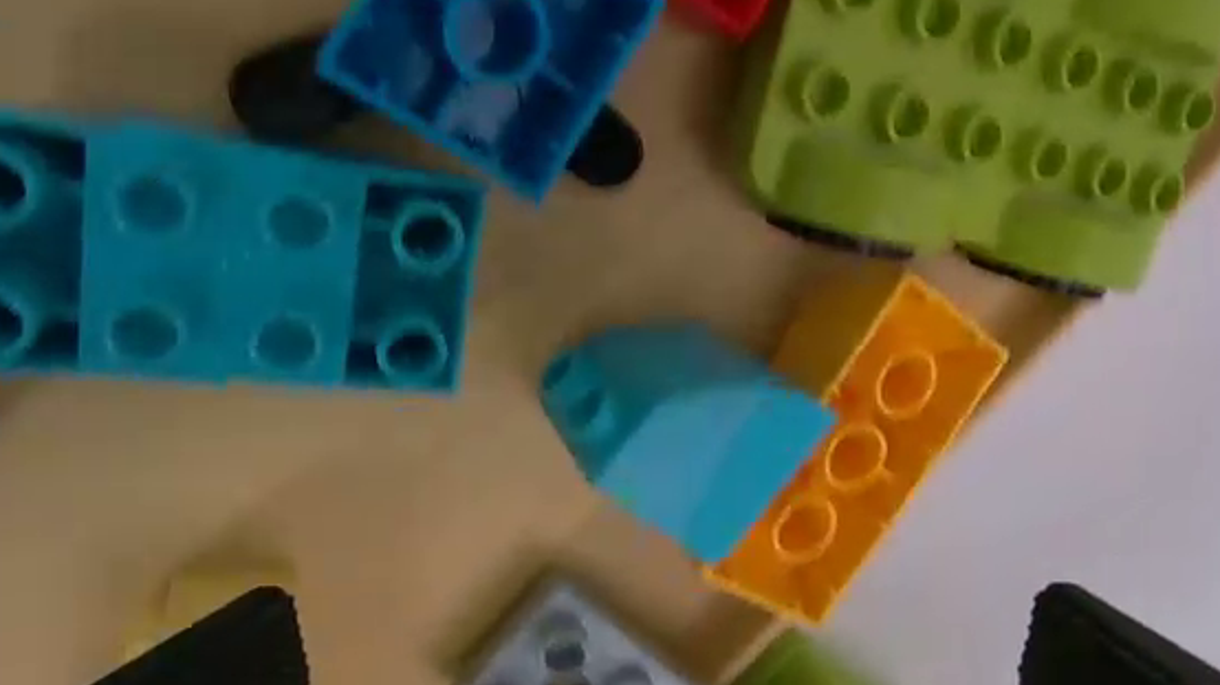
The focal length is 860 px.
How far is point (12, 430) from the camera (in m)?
0.13
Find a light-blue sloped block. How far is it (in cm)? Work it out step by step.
Pixel: (694, 430)
Opposite edges: (571, 348), (775, 494)
Apparent size = √((775 - 571)² + (494 - 348)²) = 251 px
Actual size ≈ 4.3 cm
Depth = focal length × actual size / apparent size = 860 × 4.3 / 251 = 14.7 cm
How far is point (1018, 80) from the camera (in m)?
0.15
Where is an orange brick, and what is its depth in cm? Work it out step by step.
Pixel: (892, 421)
Opposite edges: (723, 589), (935, 289)
Apparent size = √((935 - 723)² + (589 - 289)²) = 367 px
Actual size ≈ 6.6 cm
Depth = focal length × actual size / apparent size = 860 × 6.6 / 367 = 15.5 cm
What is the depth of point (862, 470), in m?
0.16
